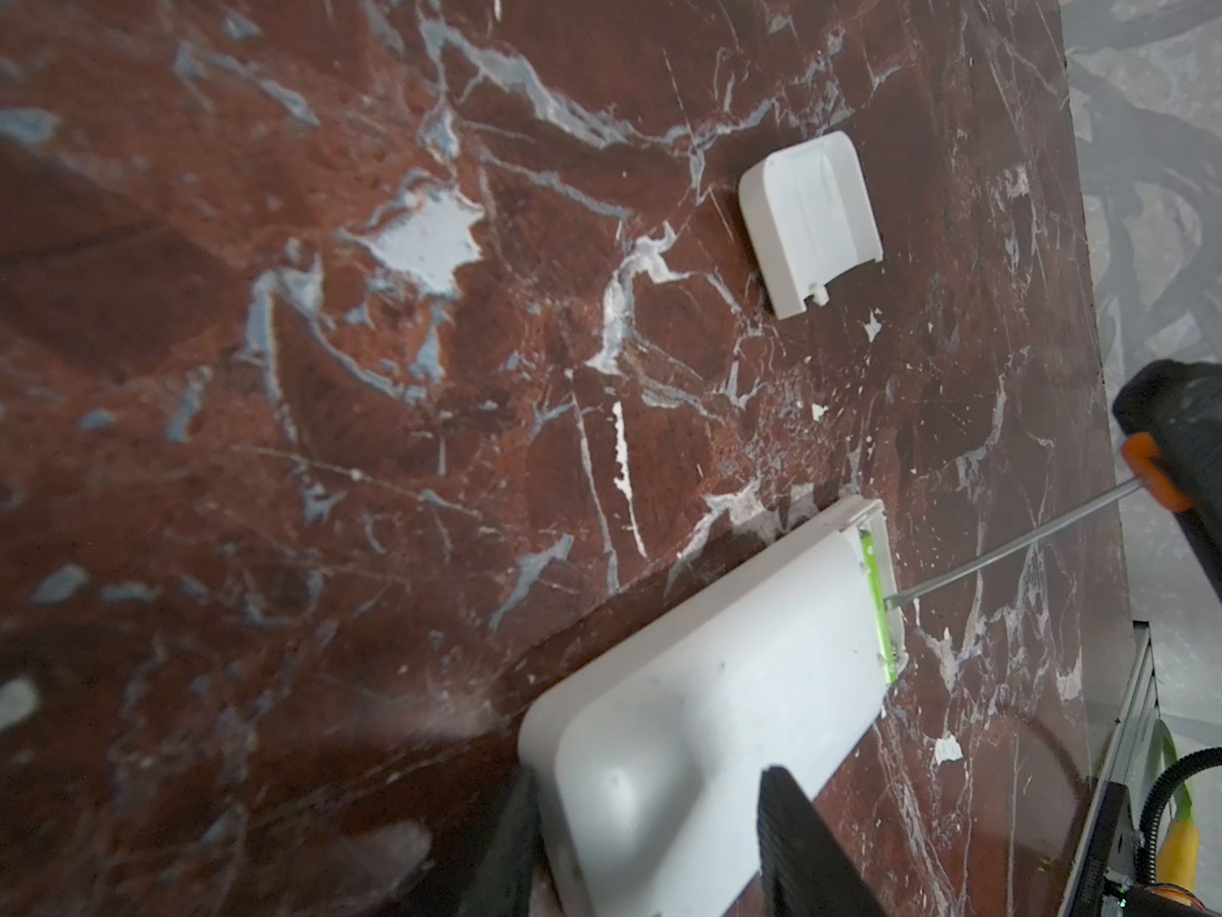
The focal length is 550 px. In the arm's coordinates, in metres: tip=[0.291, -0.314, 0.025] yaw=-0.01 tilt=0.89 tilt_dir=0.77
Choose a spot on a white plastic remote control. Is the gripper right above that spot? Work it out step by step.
White plastic remote control: pixel (714, 719)
Where the gripper would land: (640, 804)
Offset right in the picture ≈ 0.018 m
Offset up in the picture ≈ 0.010 m
Picture right, in the arm's axes = (cos(yaw), sin(yaw)) = (cos(-0.01), sin(-0.01)) = (1.000, -0.010)
Picture up, in the arm's axes = (-sin(yaw), cos(yaw)) = (0.010, 1.000)
Move = offset right × picture right + offset up × picture up = 0.018 × (1.000, -0.010) + 0.010 × (0.010, 1.000) = (0.018, 0.010) m
New position = tip + move = (0.291, -0.314) + (0.018, 0.010) = (0.309, -0.304) m
Distance to move = √(0.018² + 0.010²) = 0.021 m
Lined up (within 0.02 m)? 0.021 ≥ 0.02, so no
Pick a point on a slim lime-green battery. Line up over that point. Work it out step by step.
Slim lime-green battery: pixel (877, 601)
Where the gripper would land: (640, 804)
Offset right in the picture ≈ 0.086 m
Offset up in the picture ≈ 0.028 m
Picture right, in the arm's axes = (cos(yaw), sin(yaw)) = (cos(-0.01), sin(-0.01)) = (1.000, -0.010)
Picture up, in the arm's axes = (-sin(yaw), cos(yaw)) = (0.010, 1.000)
Move = offset right × picture right + offset up × picture up = 0.086 × (1.000, -0.010) + 0.028 × (0.010, 1.000) = (0.086, 0.027) m
New position = tip + move = (0.291, -0.314) + (0.086, 0.027) = (0.377, -0.287) m
Distance to move = √(0.086² + 0.027²) = 0.090 m
Lined up before moving (within 0.02 m)? 0.090 ≥ 0.02, so no
